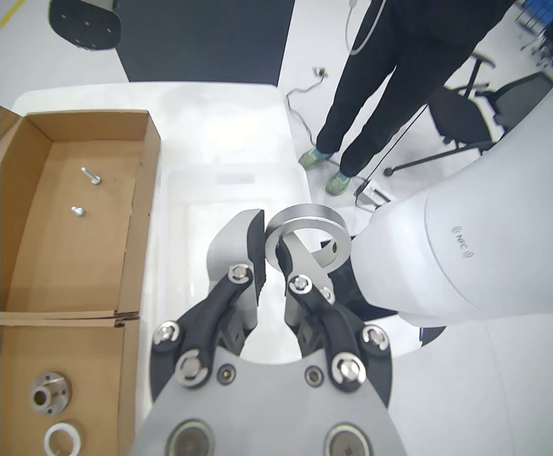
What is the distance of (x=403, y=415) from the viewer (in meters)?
0.913

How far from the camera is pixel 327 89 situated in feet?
5.518

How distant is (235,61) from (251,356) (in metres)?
1.194

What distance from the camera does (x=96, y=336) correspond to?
10.75 inches

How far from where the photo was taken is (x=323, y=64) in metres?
1.809

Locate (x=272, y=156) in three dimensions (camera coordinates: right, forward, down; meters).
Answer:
(0.006, 0.423, -0.152)

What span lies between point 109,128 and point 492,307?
2.105 ft

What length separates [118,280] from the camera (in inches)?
11.85

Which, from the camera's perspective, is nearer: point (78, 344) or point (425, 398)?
point (78, 344)

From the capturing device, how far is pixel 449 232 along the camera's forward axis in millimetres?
248

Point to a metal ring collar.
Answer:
[307,232]

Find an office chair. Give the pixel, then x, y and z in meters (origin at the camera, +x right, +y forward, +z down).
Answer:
(471, 117), at (1.198, 1.124, -0.673)

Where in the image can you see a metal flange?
(50, 392)

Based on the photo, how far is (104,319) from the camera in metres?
0.226

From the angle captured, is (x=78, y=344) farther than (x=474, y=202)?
Yes

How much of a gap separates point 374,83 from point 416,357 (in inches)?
52.01

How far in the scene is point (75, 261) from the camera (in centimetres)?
30.2

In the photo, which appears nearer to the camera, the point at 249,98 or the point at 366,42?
the point at 249,98

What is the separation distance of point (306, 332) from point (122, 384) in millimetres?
268

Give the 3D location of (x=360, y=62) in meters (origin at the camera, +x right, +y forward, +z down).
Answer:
(0.338, 0.732, -0.627)
